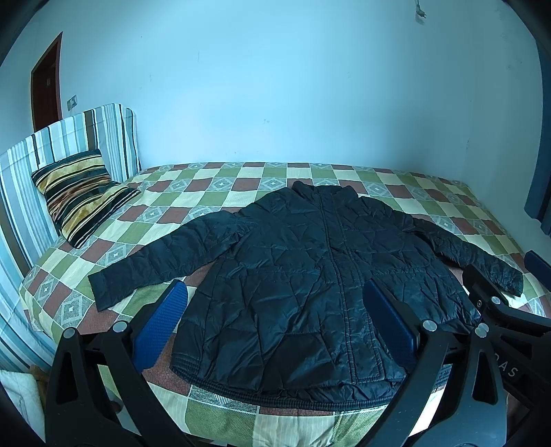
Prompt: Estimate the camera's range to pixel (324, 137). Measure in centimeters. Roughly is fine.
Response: ~89 centimeters

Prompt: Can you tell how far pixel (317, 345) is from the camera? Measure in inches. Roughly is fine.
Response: ~10 inches

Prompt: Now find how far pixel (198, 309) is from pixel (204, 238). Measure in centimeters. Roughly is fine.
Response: ~21 centimeters

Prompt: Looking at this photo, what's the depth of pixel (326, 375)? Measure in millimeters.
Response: ~209 millimeters

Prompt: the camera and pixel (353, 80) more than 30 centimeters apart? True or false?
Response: true

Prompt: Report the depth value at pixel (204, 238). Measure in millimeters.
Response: ~482 millimeters

